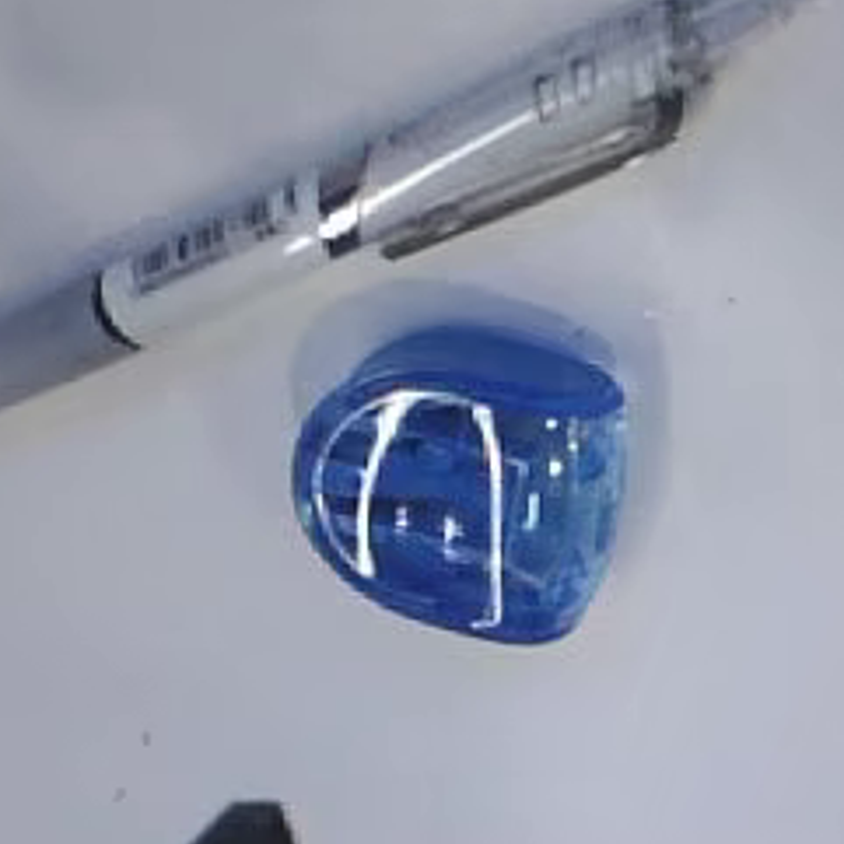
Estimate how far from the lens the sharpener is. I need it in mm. The depth of the sharpener is 211 mm.
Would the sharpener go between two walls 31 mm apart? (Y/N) N
